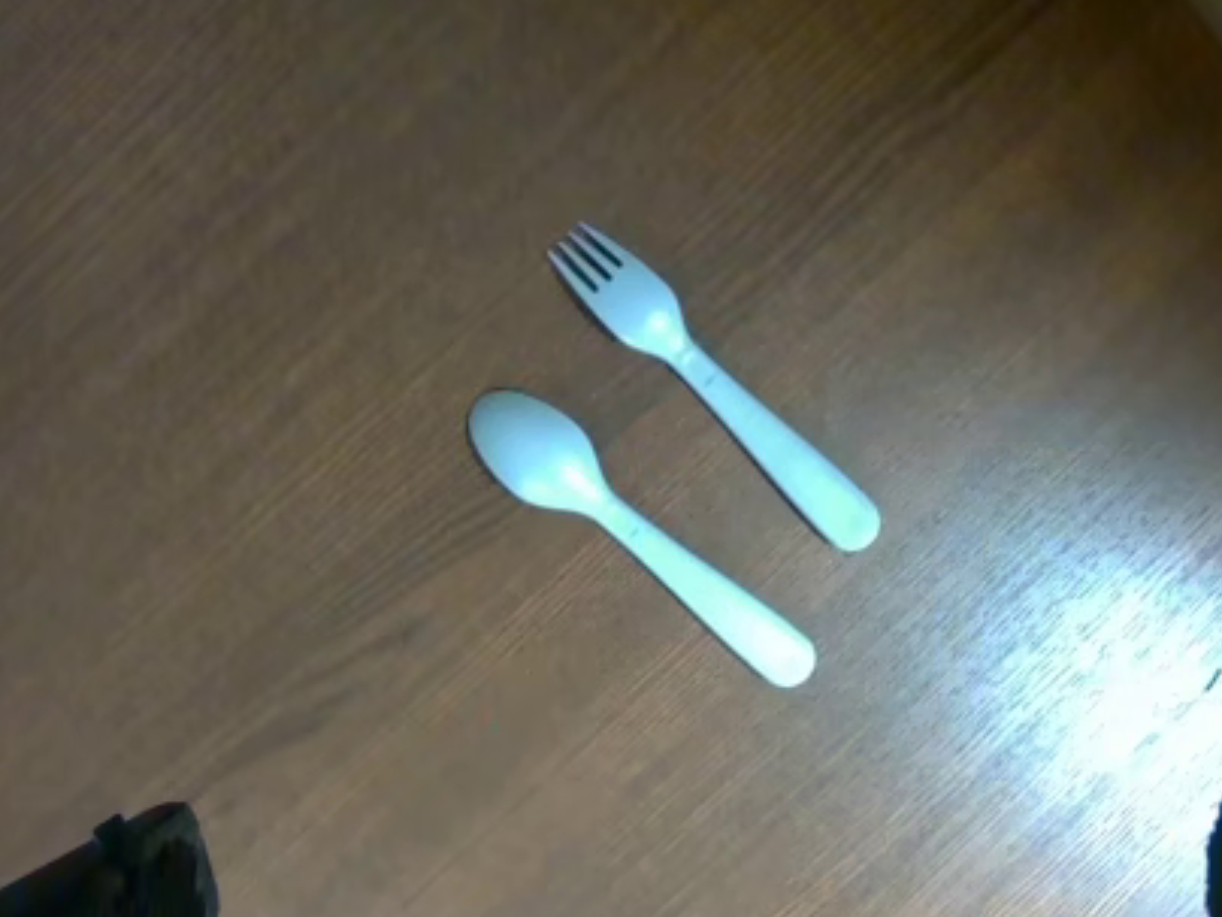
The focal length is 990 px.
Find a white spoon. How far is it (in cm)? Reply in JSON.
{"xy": [533, 446], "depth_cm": 35.3}
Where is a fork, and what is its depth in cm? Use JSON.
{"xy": [609, 276], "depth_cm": 35.2}
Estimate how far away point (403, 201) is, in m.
0.348
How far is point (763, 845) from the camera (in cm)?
38.7
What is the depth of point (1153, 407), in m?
0.388
